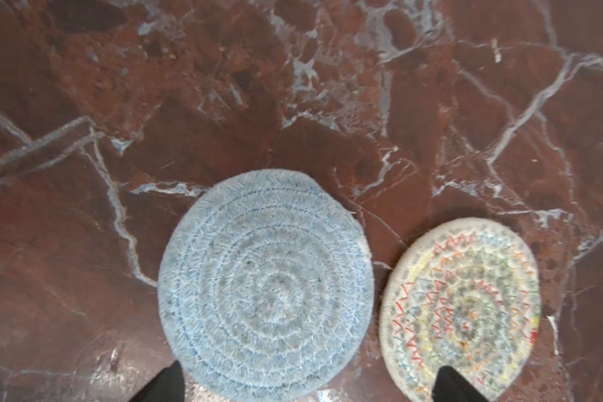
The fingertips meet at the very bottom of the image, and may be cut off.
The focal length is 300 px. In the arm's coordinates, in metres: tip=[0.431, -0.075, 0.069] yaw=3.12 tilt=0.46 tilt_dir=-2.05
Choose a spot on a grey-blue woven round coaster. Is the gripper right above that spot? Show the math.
Grey-blue woven round coaster: pixel (264, 286)
Spot straight below the gripper: (282, 319)
Gap right in the image ≈ -0.008 m
Gap up in the image ≈ 0.017 m
Image right, in the arm's axes = (cos(yaw), sin(yaw)) = (cos(3.12), sin(3.12)) = (-1.000, 0.022)
Image up, in the arm's axes = (-sin(yaw), cos(yaw)) = (-0.022, -1.000)
Move = gap right · image right + gap up · image up = -0.008 · (-1.000, 0.022) + 0.017 · (-0.022, -1.000) = (0.008, -0.017) m
Target = tip + move = (0.431, -0.075) + (0.008, -0.017) = (0.439, -0.092) m
Distance to move = √(0.008² + (-0.017)²) = 0.019 m
Lined up (within 0.02 m)? 0.019 < 0.02, so yes
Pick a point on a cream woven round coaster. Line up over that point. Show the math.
Cream woven round coaster: pixel (459, 313)
Spot straight below the gripper: (282, 319)
Gap right in the image ≈ 0.100 m
Gap up in the image ≈ -0.005 m, after correcting for the viewing angle (in raw pixels, the point is above the landing spot)
Image right, in the arm's axes = (cos(yaw), sin(yaw)) = (cos(3.12), sin(3.12)) = (-1.000, 0.022)
Image up, in the arm's axes = (-sin(yaw), cos(yaw)) = (-0.022, -1.000)
Move = gap right · image right + gap up · image up = 0.100 · (-1.000, 0.022) + (-0.005) · (-0.022, -1.000) = (-0.100, 0.007) m
Target = tip + move = (0.431, -0.075) + (-0.100, 0.007) = (0.331, -0.068) m
Distance to move = √((-0.100)² + 0.007²) = 0.100 m
Lined up already (within 0.02 m)? 0.100 ≥ 0.02, so no
